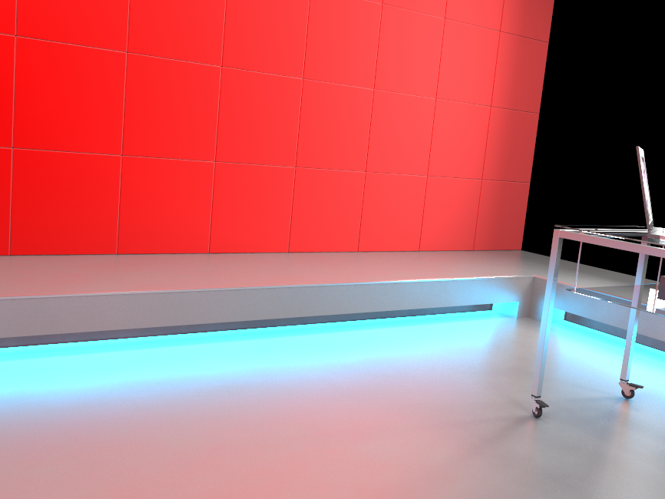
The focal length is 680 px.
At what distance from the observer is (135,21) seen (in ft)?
10.7

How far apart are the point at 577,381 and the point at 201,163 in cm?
212

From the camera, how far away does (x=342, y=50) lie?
12.9 ft

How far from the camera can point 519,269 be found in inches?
165

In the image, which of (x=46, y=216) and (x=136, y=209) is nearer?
(x=46, y=216)

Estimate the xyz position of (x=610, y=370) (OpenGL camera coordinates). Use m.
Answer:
(1.26, -0.55, -3.12)

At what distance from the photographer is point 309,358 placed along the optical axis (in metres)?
2.86

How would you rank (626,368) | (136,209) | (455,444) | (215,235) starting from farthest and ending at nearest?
(215,235)
(136,209)
(626,368)
(455,444)

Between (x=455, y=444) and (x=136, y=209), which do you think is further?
(x=136, y=209)

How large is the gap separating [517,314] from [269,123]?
179cm

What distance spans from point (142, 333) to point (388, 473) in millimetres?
1440

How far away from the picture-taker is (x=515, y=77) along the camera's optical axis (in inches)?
187

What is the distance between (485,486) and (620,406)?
40.0 inches

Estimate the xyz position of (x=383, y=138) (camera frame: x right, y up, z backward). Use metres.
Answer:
(0.32, 0.69, -4.21)

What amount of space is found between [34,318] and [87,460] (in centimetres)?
86

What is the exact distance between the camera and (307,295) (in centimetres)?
314

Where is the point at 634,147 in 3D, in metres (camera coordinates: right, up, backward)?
(1.90, 0.64, -4.32)

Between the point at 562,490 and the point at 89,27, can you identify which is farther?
the point at 89,27

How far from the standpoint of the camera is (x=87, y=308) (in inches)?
102

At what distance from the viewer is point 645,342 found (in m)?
3.63

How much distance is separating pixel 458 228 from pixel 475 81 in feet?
3.24

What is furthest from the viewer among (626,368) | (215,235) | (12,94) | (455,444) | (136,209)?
(215,235)

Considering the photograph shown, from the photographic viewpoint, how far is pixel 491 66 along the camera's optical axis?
4.59 meters
